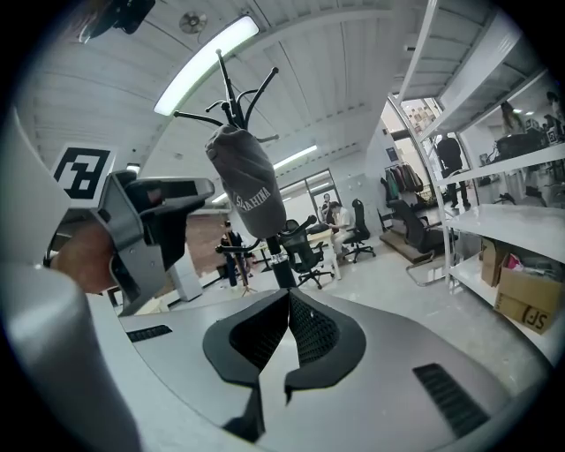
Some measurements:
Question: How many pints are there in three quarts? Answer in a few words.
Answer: Six pints.

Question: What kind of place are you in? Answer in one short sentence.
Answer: I am in a bright indoor office or workshop with white shelves and office chairs.

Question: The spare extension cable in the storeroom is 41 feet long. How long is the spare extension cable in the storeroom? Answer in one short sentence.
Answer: The spare extension cable is 41 feet long.

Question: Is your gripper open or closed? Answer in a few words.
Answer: Closed, with the tips together.

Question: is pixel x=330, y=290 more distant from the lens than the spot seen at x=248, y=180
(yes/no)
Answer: yes

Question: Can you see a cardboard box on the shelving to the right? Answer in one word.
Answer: Yes

